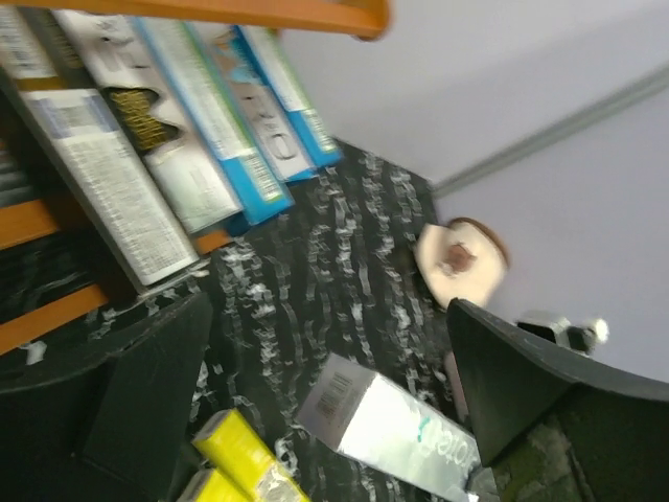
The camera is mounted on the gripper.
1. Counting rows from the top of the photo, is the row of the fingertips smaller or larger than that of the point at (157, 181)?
larger
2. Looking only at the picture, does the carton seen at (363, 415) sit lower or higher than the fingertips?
lower
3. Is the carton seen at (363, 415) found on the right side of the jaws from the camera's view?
yes
